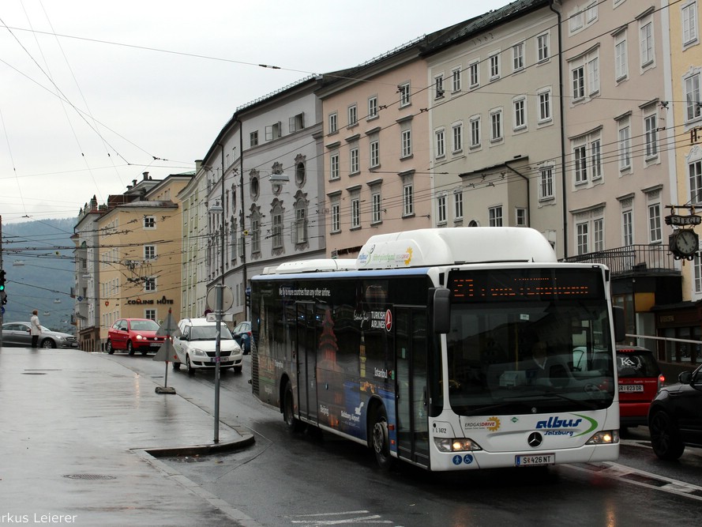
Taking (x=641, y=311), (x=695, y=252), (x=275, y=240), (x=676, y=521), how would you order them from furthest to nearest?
(x=275, y=240) > (x=641, y=311) > (x=695, y=252) > (x=676, y=521)

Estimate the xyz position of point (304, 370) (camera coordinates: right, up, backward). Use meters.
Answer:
(-0.85, -1.97, -19.44)

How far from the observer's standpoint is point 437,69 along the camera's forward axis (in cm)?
5457

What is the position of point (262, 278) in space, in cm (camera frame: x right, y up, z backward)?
(-187, -32, -2246)

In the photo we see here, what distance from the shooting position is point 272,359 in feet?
71.0

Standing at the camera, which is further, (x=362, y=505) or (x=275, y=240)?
(x=275, y=240)

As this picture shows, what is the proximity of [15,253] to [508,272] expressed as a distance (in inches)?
1870

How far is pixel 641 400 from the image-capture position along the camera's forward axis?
1922cm

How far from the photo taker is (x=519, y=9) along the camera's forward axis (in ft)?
155

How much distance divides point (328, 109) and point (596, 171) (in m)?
27.5

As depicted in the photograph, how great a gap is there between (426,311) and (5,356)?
3092 centimetres

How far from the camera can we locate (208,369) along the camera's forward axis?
3706cm

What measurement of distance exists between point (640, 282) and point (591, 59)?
1066cm

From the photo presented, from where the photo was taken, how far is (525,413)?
1308 centimetres

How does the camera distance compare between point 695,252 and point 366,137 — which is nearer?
point 695,252

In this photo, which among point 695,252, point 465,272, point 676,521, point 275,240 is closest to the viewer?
point 676,521

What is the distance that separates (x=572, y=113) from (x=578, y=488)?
1294 inches

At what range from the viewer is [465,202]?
50.1 metres

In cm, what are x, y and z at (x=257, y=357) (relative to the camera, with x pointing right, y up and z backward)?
(-203, -204, -2307)

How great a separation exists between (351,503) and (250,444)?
6.46 metres

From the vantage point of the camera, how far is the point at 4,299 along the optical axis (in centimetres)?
5282

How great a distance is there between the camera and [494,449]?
13.0 meters
